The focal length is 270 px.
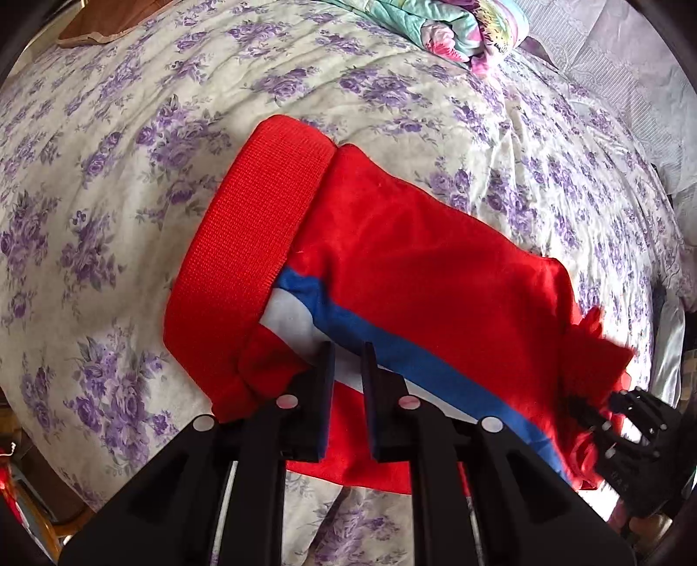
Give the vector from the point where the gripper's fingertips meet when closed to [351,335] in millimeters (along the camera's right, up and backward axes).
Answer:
(2, 14, 14)

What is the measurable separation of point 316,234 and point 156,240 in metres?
0.08

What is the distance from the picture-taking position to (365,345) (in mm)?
109

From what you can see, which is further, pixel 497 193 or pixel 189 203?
pixel 497 193

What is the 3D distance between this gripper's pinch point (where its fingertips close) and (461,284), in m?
0.07

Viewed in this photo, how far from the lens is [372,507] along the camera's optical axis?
10.7 cm

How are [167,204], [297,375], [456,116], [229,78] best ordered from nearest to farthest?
[297,375] < [167,204] < [229,78] < [456,116]

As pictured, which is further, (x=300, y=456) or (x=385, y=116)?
(x=385, y=116)

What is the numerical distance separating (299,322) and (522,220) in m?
0.20

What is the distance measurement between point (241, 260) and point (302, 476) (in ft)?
0.34

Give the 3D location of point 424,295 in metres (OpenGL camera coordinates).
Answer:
(0.039, -0.004, -0.131)

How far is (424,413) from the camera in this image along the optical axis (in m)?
0.07

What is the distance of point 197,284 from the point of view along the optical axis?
9.3 cm

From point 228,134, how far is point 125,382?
0.15m

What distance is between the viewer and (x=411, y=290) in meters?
0.13

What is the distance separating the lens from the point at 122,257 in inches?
4.04

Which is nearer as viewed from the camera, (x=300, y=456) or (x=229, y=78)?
(x=300, y=456)

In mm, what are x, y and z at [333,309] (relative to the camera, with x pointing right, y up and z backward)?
(-6, -10, -115)

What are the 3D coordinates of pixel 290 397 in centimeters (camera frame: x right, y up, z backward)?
(-1.7, -3.4, -7.6)

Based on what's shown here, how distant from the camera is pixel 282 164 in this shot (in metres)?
0.10

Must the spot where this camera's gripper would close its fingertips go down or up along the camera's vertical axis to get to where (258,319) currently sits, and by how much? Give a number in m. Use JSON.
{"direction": "up", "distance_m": 0.022}

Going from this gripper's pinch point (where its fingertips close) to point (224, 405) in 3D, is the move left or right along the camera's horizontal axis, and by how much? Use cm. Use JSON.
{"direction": "left", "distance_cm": 5.1}

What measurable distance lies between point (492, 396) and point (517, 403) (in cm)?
2.9

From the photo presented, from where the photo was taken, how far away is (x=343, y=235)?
0.12 m

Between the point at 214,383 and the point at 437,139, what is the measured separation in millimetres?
205

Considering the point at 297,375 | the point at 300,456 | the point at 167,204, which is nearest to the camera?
the point at 300,456

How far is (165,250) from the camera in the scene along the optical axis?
0.363 feet
